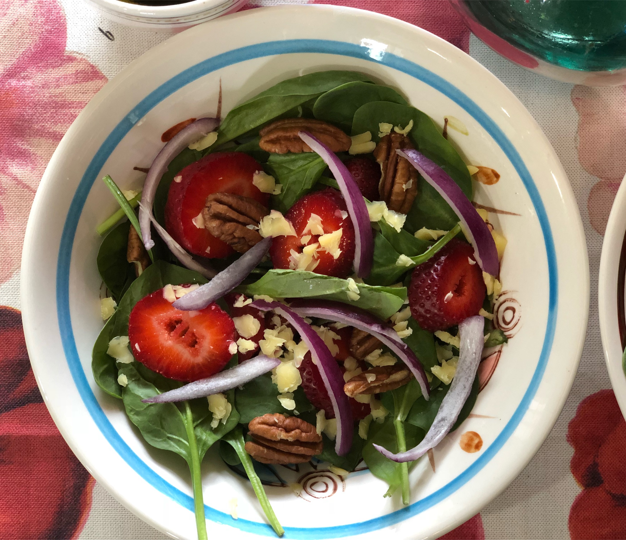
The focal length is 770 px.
Operator: Could you tell me the width of the strawberry slice located at x=198, y=193?
Robot: About 1.3 inches.
Operator: How far off is the strawberry slice located at x=198, y=193 from whoever took this picture?
Robot: About 10.8 inches.
Operator: what depth is the spinach leaf located at x=326, y=290 at
Robot: About 10.4 inches.
